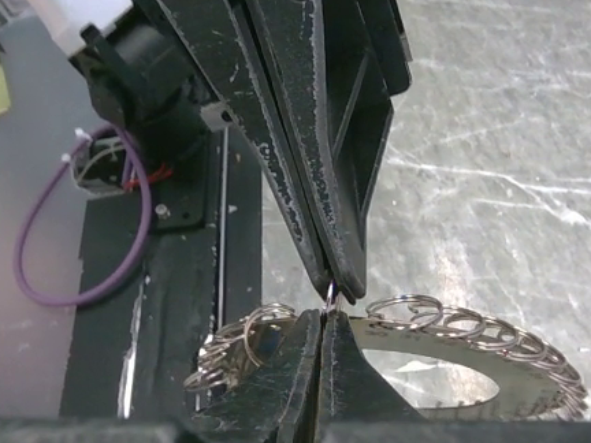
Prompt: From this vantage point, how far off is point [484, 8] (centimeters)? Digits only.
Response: 58.5

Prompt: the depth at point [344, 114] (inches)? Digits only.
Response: 6.3

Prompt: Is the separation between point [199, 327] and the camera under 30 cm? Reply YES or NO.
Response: NO.

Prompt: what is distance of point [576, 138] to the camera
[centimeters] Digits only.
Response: 46.8

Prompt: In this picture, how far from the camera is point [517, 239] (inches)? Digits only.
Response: 16.7

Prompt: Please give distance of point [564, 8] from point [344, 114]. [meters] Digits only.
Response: 0.525

